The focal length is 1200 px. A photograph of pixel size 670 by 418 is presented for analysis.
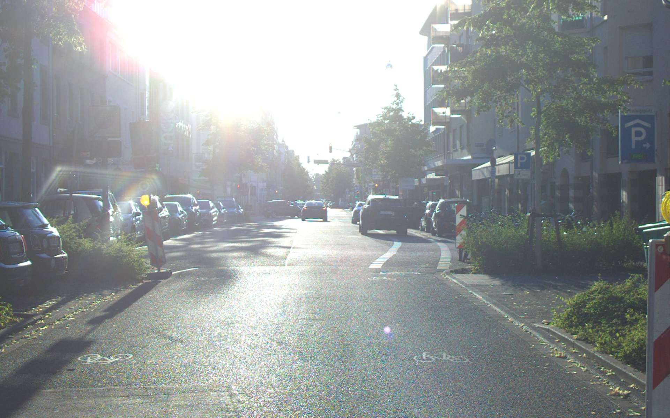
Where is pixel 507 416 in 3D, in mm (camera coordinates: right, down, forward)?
(1205, 1453, 8251)

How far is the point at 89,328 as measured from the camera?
13.8 m

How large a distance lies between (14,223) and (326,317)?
467 cm

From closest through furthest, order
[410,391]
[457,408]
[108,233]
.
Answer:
[457,408]
[410,391]
[108,233]

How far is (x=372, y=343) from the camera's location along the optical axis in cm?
1222

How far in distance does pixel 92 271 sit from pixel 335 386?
471 inches

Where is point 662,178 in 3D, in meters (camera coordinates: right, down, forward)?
(11.40, -0.91, 41.36)

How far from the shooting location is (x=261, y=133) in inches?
3045

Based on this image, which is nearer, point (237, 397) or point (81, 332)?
point (237, 397)

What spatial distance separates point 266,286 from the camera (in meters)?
19.4

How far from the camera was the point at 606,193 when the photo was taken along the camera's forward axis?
41230 mm

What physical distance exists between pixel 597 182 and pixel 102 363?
36.6 m

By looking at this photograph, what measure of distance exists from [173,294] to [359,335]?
6.09m

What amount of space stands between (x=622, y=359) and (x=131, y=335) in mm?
5368

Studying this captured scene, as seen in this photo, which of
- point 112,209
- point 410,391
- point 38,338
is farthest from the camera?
point 112,209

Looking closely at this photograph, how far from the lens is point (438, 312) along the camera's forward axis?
15404 mm

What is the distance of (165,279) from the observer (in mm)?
21666

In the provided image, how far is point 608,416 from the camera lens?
8.43m

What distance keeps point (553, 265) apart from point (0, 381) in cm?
1540

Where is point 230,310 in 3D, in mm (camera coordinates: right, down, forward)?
(-1334, 1373, 15576)

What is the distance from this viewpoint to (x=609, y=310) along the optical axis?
1209 cm

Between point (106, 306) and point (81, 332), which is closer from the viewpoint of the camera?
point (81, 332)

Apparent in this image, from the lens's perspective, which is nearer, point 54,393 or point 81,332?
point 54,393
